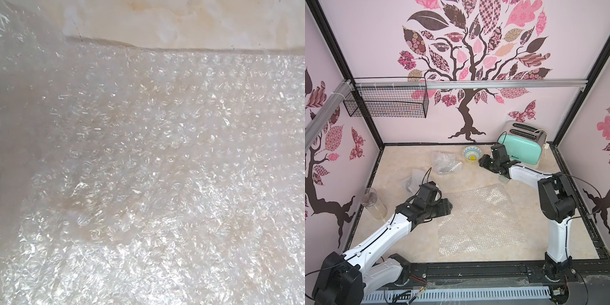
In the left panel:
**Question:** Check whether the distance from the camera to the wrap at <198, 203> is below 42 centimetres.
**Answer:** Yes.

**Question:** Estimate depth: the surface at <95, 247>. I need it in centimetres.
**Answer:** Around 18.1 centimetres.

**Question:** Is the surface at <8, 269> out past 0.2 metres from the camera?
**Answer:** No.

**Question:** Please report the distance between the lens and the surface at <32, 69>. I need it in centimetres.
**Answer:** Around 17.7 centimetres.

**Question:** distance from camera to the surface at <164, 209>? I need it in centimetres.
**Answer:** Around 20.2 centimetres.

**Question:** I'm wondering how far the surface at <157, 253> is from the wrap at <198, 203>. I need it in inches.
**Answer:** Around 1.8 inches.

